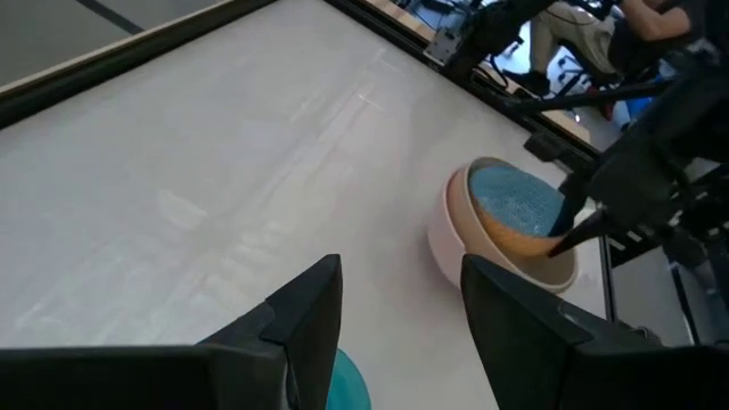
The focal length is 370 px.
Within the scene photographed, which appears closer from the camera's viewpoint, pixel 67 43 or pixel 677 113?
pixel 677 113

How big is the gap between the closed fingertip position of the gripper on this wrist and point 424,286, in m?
0.34

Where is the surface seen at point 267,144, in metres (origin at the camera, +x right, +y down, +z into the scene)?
(-0.132, -0.085, 0.484)

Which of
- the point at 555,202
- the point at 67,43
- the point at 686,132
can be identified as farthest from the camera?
the point at 67,43

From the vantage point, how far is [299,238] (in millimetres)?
409

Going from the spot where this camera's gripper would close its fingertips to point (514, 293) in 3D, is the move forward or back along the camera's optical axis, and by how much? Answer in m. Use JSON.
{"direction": "back", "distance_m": 0.031}

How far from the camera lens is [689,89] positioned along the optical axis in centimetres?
30.1

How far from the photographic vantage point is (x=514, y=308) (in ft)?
0.24

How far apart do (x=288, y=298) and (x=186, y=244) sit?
0.32 meters

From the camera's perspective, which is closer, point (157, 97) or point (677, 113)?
point (677, 113)

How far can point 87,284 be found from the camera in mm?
292

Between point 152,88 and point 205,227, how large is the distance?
219 mm

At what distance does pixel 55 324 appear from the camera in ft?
0.88

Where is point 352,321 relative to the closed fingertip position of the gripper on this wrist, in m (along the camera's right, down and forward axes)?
(-0.025, 0.094, 0.260)

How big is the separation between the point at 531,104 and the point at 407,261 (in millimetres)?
511

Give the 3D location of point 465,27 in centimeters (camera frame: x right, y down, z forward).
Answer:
(18.5, -34.4, 69.6)

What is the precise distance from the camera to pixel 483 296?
90 mm

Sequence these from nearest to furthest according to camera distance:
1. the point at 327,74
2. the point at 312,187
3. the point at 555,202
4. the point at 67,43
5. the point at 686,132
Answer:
the point at 686,132 < the point at 555,202 < the point at 312,187 < the point at 327,74 < the point at 67,43

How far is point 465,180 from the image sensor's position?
0.42 meters

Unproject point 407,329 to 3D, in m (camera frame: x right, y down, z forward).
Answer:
(0.042, 0.128, 0.390)

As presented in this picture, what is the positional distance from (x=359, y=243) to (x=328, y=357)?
0.35m

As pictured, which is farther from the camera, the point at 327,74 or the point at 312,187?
the point at 327,74

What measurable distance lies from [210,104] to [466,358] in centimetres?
44.4

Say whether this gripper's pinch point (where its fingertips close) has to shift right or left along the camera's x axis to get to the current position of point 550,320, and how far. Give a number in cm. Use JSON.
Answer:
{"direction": "right", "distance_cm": 2.3}

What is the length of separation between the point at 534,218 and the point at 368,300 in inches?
7.86

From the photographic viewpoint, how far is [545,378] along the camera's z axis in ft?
0.21

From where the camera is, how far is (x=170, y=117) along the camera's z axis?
1.446 feet
